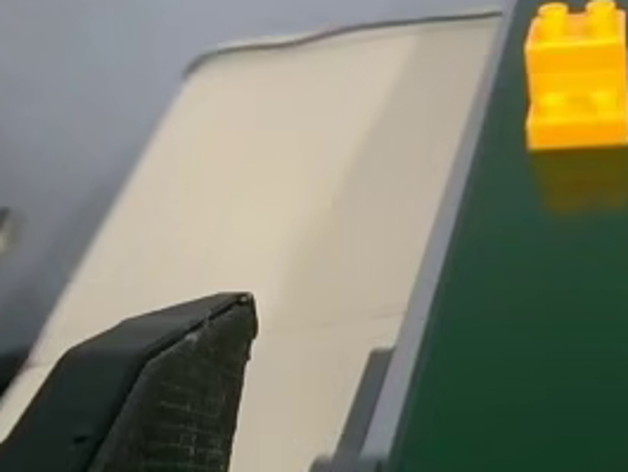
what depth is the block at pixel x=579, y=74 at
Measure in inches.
roughly 10.2 in

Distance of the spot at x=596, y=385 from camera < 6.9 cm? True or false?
false

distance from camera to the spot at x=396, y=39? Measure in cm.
roughly 65.2 cm

